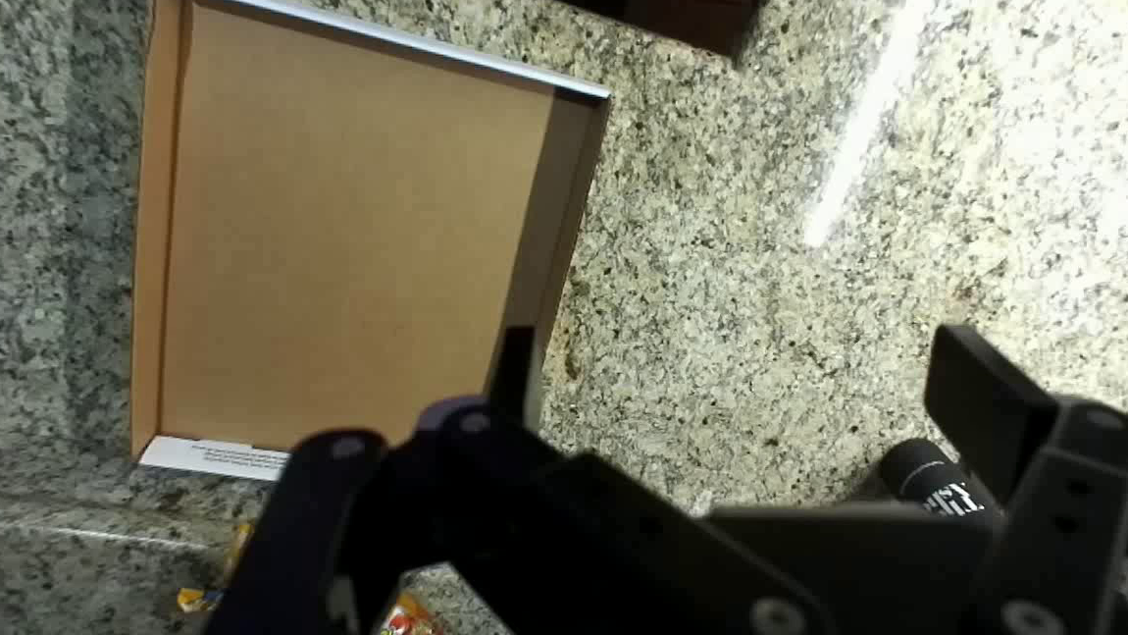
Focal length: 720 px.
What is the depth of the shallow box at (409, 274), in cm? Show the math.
Real span ≈ 33.1 cm
Edge pixels: (138, 212), (556, 308)
Apparent span = √((556 − 138)² + (308 − 212)²) = 429 px
Distance from the camera = focal length × real span ÷ apparent span = 720 × 33.1 ÷ 429 = 55.6 cm
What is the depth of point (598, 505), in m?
0.088
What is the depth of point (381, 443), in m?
0.108
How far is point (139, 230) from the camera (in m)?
0.524
